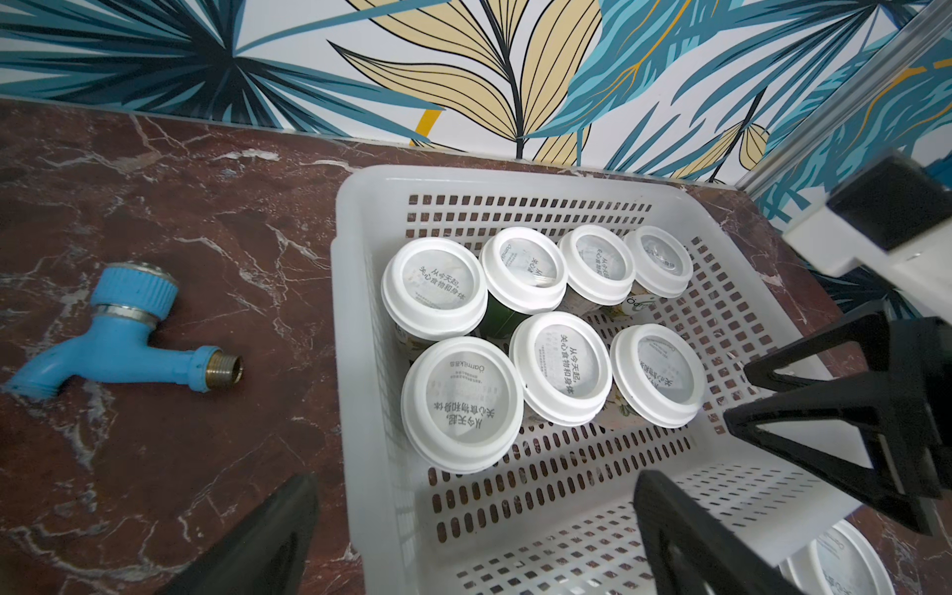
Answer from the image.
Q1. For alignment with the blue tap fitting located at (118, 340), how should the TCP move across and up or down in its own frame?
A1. 218 mm left and 26 mm down

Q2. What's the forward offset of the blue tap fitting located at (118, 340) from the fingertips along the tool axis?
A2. approximately 108 mm

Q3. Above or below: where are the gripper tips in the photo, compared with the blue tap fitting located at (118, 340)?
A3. below

